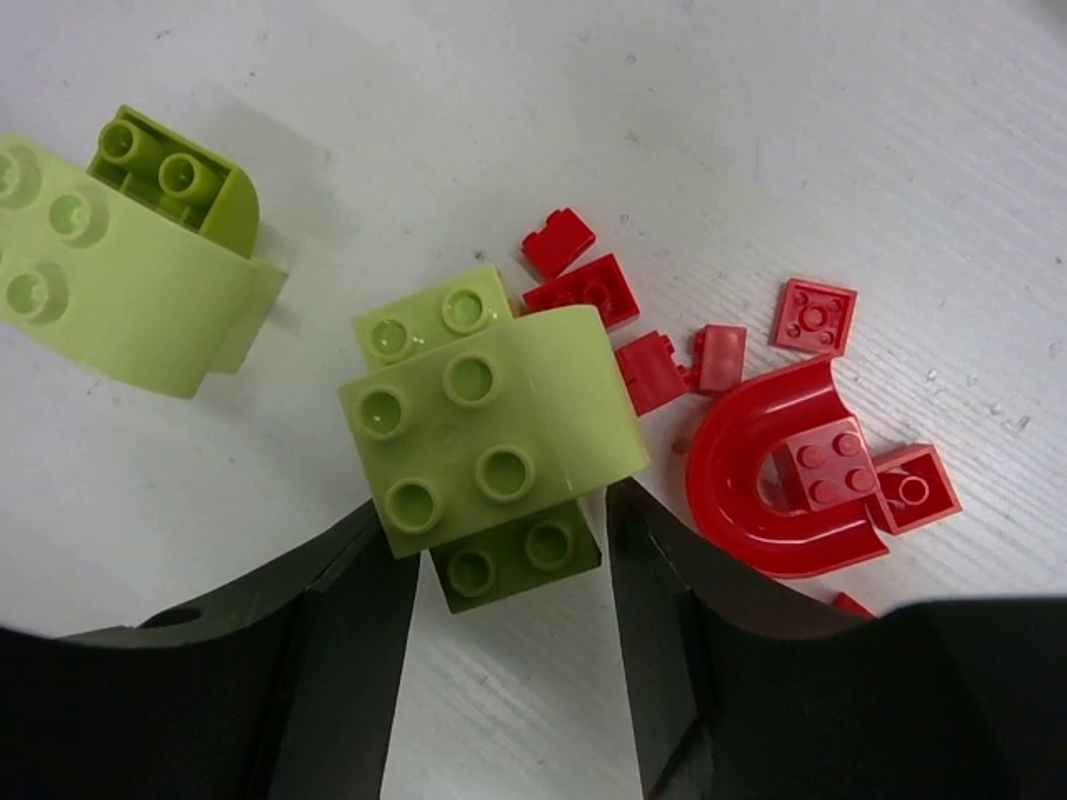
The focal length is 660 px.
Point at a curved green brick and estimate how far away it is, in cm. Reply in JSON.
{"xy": [142, 300], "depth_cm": 12.2}
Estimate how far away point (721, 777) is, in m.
0.066
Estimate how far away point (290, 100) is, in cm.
17.5
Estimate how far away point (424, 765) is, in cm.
16.8
